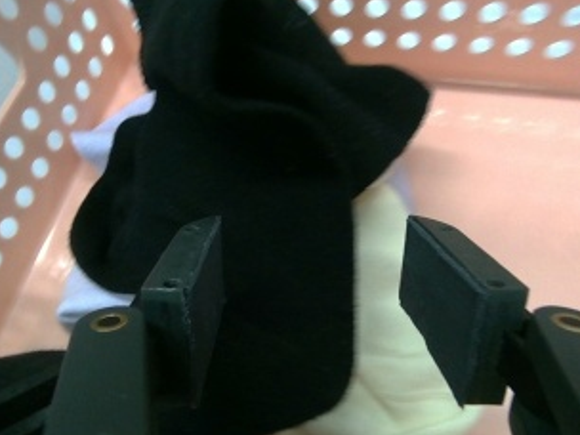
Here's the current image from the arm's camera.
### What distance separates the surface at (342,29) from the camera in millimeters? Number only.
186

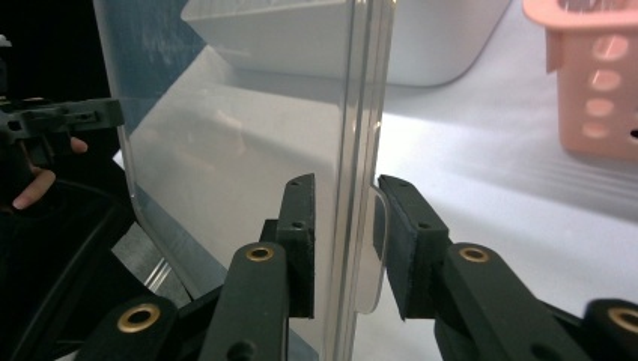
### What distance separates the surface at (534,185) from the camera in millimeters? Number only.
159

